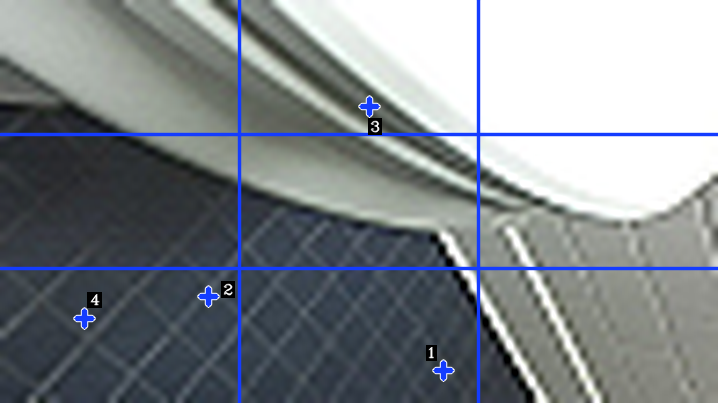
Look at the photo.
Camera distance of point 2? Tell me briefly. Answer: The camera's distance to point 2 comes out to 640 millimeters.
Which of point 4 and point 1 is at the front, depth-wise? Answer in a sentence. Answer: Comparing point 4 and point 1, the smaller distance from the camera belongs to point 4.
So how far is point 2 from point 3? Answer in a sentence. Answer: The direct distance between point 2 and point 3 works out to 528 millimeters.
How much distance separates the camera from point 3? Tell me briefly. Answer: The range from the camera to point 3 is 145 millimeters.
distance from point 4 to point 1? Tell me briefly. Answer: The distance of point 4 from point 1 is about 480 millimeters.
